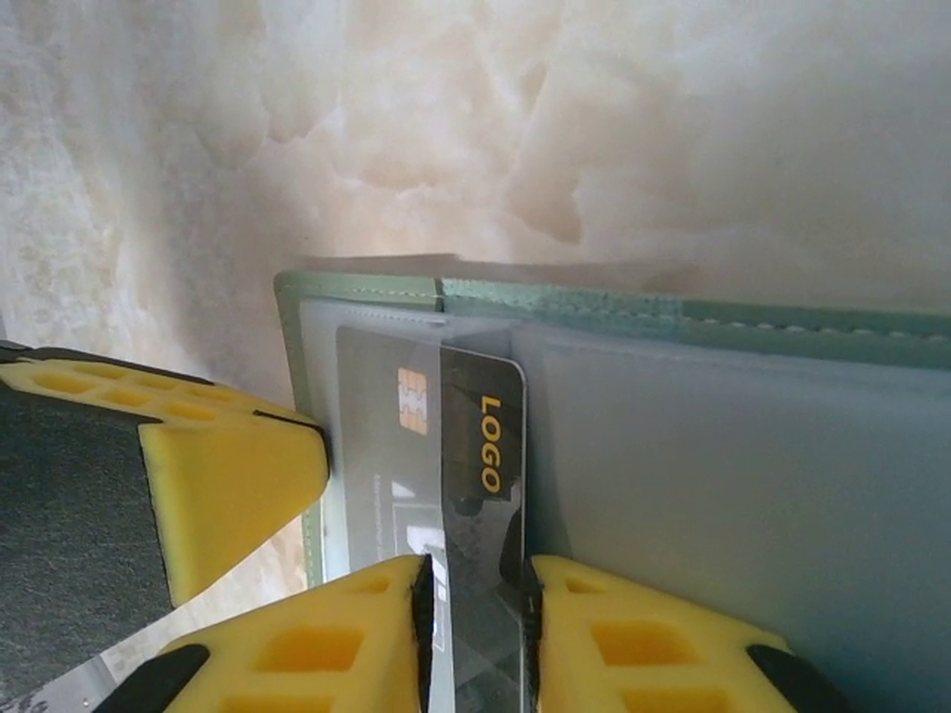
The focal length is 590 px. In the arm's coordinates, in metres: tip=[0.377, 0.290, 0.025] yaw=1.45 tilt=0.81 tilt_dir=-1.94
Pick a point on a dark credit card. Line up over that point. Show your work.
Dark credit card: at (486, 431)
Going straight down, the gripper lands at: (498, 571)
Error right in the picture ≈ -0.004 m
Error up in the picture ≈ 0.024 m
Picture right, in the arm's axes = (cos(yaw), sin(yaw)) = (cos(1.45), sin(1.45)) = (0.121, 0.993)
Picture up, in the arm's axes = (-sin(yaw), cos(yaw)) = (-0.993, 0.121)
Move = error right × picture right + error up × picture up = -0.004 × (0.121, 0.993) + 0.024 × (-0.993, 0.121) = (-0.024, -0.001) m
Target = tip + move = (0.377, 0.290) + (-0.024, -0.001) = (0.353, 0.289) m
Length of the move = √((-0.024)² + (-0.001)²) = 0.024 m
Lined up before the move (within 0.02 m)? 0.024 ≥ 0.02, so no
